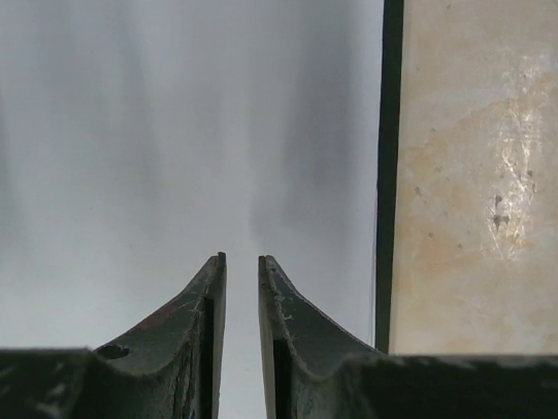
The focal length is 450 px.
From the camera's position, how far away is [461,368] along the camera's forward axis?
3.4cm

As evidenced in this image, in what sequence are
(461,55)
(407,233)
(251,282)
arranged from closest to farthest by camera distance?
(461,55), (407,233), (251,282)

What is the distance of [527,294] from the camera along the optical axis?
0.165m

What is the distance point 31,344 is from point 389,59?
229mm

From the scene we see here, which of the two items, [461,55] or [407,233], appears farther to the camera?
[407,233]

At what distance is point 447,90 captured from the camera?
14.9cm

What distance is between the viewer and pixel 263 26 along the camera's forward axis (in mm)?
156

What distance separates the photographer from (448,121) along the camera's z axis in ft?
0.500

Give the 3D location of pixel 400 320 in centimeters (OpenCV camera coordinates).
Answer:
(4.8, 4.4, 18.0)

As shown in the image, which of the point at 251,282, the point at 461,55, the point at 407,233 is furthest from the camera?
the point at 251,282

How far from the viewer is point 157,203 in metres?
0.189

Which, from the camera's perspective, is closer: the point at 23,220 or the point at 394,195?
the point at 394,195

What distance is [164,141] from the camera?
0.587 ft

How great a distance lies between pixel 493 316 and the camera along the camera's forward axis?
171 mm

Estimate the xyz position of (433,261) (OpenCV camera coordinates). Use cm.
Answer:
(5.7, 1.9, 16.9)

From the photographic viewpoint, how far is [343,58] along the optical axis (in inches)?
6.03

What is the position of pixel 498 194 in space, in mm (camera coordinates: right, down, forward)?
(75, -5, 156)

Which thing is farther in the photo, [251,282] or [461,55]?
[251,282]

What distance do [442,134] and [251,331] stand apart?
0.114 m

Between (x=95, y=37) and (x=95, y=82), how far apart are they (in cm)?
1.7

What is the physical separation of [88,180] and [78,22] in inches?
2.58

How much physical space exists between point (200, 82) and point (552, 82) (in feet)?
0.387
